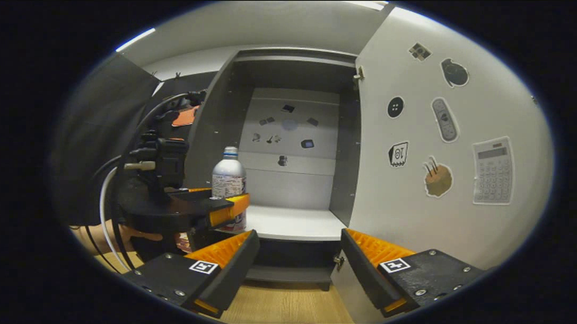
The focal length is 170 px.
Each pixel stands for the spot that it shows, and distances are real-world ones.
- measured distance the spot at pixel (307, 269) to the spot at pixel (296, 160): 386 millimeters
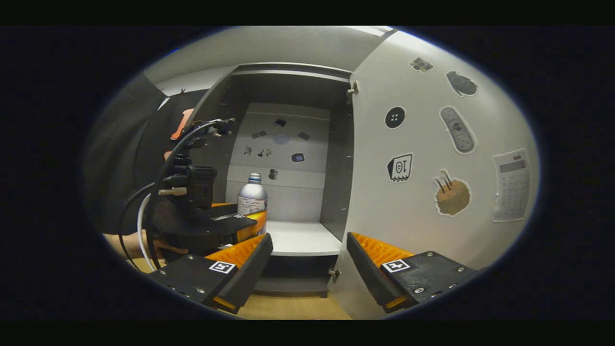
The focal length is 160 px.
- measured distance the spot at pixel (373, 227) to the spot at pixel (274, 120): 480 millimeters
